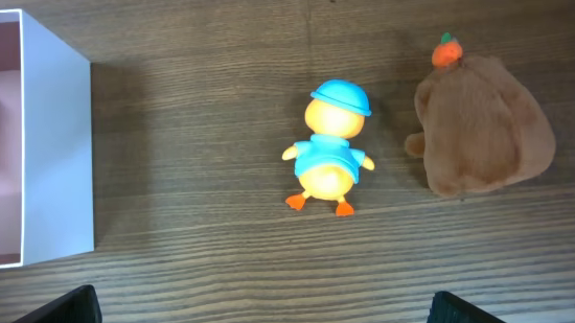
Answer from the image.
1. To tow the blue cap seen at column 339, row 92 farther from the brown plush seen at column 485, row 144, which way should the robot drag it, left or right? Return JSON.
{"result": "left"}
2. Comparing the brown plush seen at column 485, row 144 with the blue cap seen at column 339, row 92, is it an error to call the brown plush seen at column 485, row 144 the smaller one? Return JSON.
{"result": "yes"}
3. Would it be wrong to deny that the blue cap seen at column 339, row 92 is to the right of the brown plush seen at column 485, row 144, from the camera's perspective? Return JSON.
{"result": "no"}
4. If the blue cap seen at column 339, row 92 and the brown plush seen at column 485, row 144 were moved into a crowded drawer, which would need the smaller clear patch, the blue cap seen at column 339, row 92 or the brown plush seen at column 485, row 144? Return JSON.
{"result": "the blue cap"}
